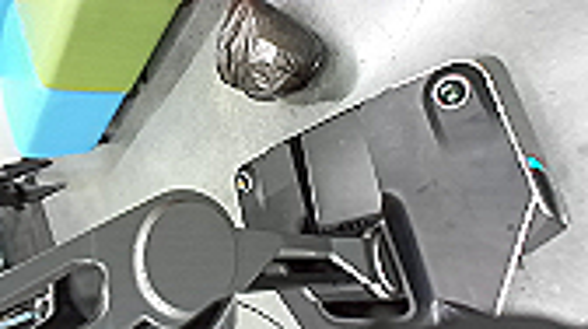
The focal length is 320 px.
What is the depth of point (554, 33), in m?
0.646
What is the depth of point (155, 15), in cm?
117.6
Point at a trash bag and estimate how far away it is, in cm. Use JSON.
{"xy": [271, 54], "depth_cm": 81.9}
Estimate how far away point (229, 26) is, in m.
0.889
